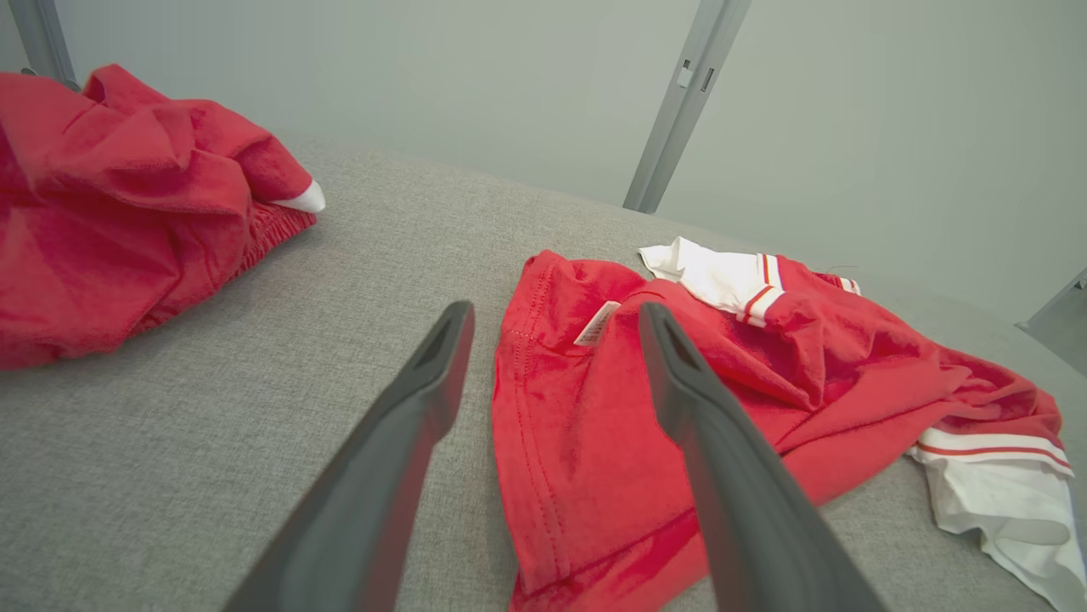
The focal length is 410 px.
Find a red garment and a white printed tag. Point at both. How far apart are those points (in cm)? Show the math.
Red garment: at (145, 175), depth ≈ 14.3 cm
White printed tag: at (590, 334), depth ≈ 20.2 cm
Gap across the image ≈ 17.9 cm
Depth gap = 20.2 - 14.3 = 5.9 cm
Distance = √(gap across the image² + depth gap²) = √(17.9² + 5.9²) = 18.8 cm
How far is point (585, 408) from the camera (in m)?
0.170
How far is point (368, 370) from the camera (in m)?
0.198
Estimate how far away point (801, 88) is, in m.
0.657
